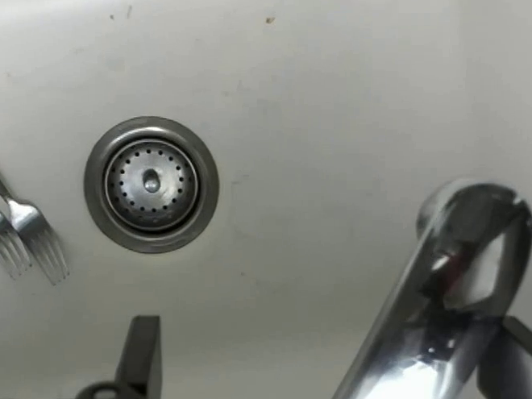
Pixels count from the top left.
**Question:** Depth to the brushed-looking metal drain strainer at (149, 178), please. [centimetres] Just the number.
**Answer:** 50.1

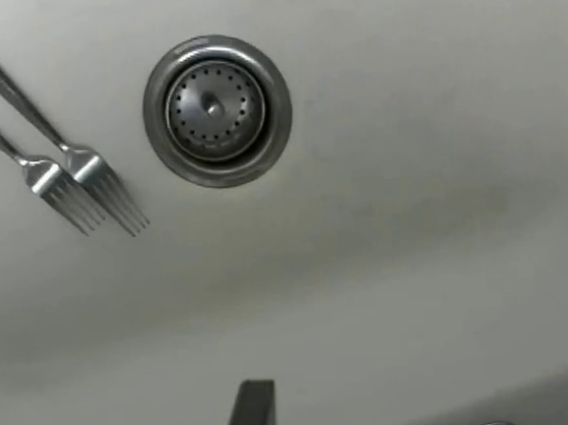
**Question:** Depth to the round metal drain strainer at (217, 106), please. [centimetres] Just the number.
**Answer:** 56.3

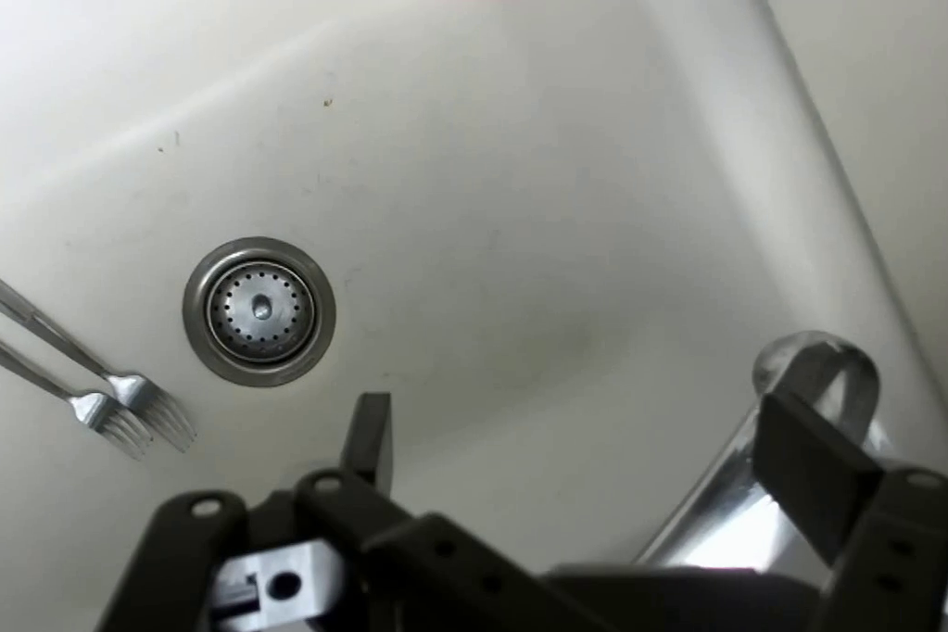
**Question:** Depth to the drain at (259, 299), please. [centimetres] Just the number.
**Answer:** 51.8

